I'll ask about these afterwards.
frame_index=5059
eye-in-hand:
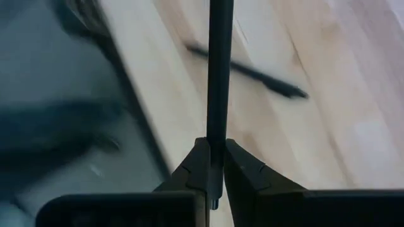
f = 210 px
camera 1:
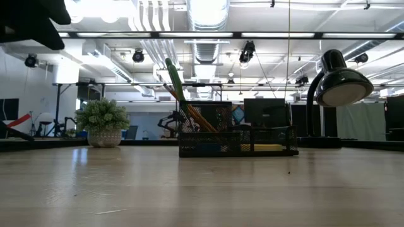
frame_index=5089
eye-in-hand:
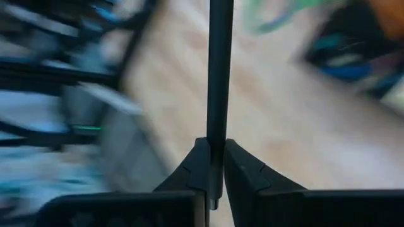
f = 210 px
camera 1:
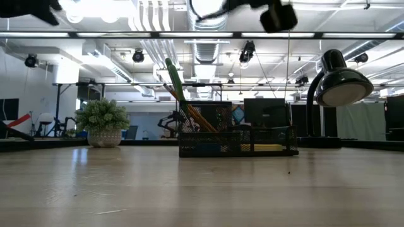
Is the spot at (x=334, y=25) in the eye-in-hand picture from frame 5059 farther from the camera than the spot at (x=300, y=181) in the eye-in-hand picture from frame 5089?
no
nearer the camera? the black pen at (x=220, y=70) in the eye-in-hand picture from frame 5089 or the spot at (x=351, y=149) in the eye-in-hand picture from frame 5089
the black pen at (x=220, y=70) in the eye-in-hand picture from frame 5089
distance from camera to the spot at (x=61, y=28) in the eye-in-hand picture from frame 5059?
281 millimeters
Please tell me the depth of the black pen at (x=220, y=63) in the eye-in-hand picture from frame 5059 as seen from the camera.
90 millimeters
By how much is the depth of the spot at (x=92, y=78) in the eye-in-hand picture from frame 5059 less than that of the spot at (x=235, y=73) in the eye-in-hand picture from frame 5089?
111 millimeters
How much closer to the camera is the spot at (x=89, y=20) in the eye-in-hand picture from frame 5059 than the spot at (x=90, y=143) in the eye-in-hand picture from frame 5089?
459 millimeters
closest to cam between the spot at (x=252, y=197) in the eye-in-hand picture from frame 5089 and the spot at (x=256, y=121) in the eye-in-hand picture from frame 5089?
the spot at (x=252, y=197) in the eye-in-hand picture from frame 5089
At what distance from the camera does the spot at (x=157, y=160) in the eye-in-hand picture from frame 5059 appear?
260 millimeters
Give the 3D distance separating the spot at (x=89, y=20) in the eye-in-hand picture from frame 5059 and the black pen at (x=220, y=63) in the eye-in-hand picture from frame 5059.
257 millimeters
